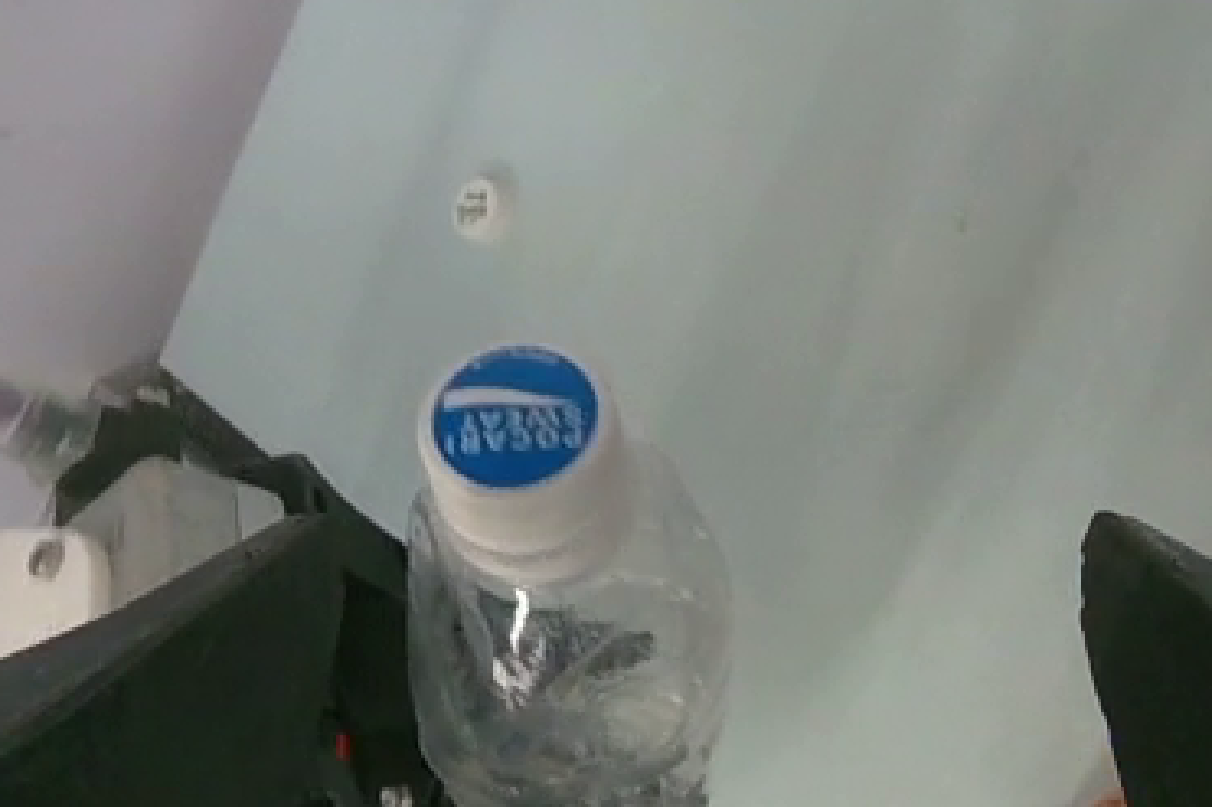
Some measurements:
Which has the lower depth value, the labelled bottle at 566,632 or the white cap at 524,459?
The white cap, it seems.
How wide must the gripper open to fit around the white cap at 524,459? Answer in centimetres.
I'd estimate 3.0 centimetres.
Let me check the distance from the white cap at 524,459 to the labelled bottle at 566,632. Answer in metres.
roughly 0.046 metres
